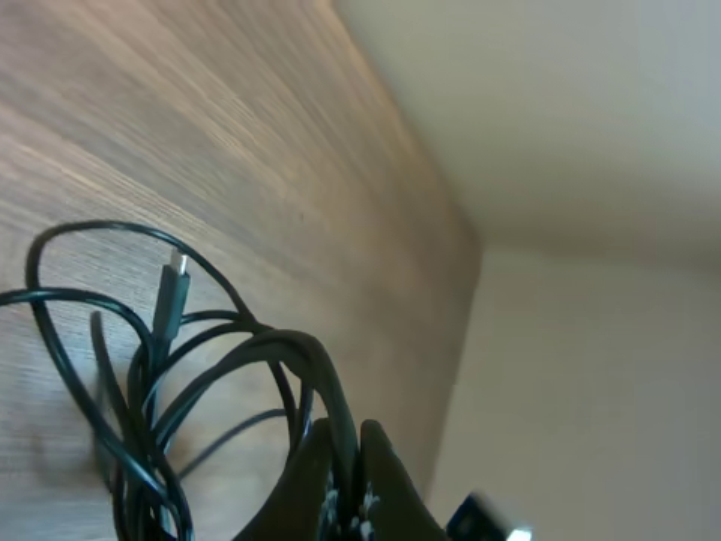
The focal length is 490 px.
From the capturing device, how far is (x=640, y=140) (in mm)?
522

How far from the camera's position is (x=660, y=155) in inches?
21.20

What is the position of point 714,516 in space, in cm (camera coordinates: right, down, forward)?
(49.9, 34.6, 68.9)

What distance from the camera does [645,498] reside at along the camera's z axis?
2.384 ft

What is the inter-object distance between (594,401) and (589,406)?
0.034 feet

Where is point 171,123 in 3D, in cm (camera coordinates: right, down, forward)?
(-11.7, -9.1, 29.9)

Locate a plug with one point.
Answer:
(176, 274)

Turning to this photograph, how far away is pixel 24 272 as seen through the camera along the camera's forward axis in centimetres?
23.6

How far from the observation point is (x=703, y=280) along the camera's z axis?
78.9cm

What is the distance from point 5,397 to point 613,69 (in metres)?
0.51

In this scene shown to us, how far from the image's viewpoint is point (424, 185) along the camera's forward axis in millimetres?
650

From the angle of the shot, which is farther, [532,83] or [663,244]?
[663,244]

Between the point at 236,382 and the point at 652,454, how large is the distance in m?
0.68

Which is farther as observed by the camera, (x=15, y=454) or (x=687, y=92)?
(x=687, y=92)

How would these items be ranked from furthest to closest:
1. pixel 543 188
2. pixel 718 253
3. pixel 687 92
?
pixel 718 253 → pixel 543 188 → pixel 687 92

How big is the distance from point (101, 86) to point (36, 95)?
3.5 cm

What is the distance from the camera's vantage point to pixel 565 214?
0.72 m

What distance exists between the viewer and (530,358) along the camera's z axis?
0.86 m
